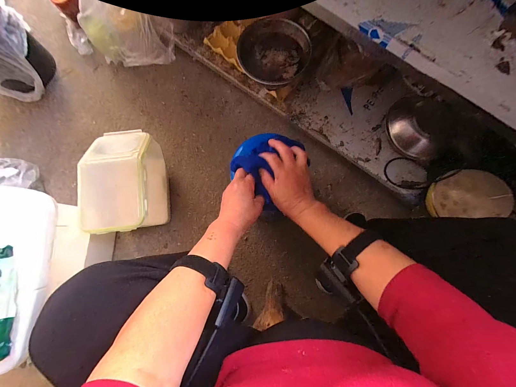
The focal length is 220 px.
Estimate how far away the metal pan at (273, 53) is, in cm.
55.7
